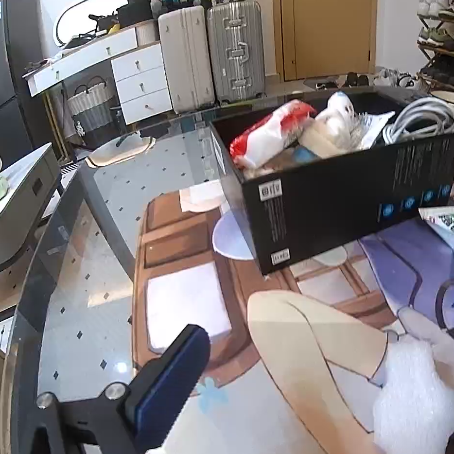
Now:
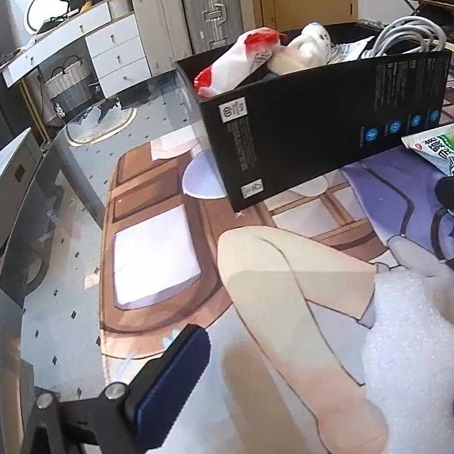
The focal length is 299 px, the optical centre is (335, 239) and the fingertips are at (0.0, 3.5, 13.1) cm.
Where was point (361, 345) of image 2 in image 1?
[372, 401]
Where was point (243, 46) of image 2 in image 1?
[279, 124]
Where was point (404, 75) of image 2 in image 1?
[421, 157]
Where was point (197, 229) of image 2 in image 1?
[228, 287]
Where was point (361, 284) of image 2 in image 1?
[374, 347]
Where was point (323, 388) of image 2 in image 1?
[337, 434]
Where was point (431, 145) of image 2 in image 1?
[444, 219]
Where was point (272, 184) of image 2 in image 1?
[298, 253]
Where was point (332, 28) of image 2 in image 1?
[356, 99]
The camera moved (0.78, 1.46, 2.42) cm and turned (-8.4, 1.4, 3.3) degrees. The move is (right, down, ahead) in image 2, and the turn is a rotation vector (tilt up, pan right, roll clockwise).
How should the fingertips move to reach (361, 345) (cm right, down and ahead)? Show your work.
Same point in image 1: (372, 401)
Lens distortion: too large to triangulate
Depth ≈ 12.3 cm
Right of the camera ≈ 1.1 cm
Down from the camera ≈ 4.6 cm
From the fingertips = (right, down, depth) - fingertips = (1.1, 4.6, 12.3) - (0.0, 3.5, 13.1) = (1.1, 1.1, -0.8) cm
Is that point where the fingertips would close? yes
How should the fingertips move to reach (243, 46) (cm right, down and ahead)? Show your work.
Same point in image 1: (279, 124)
Lens distortion: too large to triangulate
Depth ≈ 13.4 cm
Right of the camera ≈ -5.1 cm
Down from the camera ≈ -10.6 cm
From the fingertips = (right, down, depth) - fingertips = (-5.1, -10.6, 13.4) - (0.0, 3.5, 13.1) = (-5.1, -14.1, 0.3) cm
Is that point where the fingertips would close? no
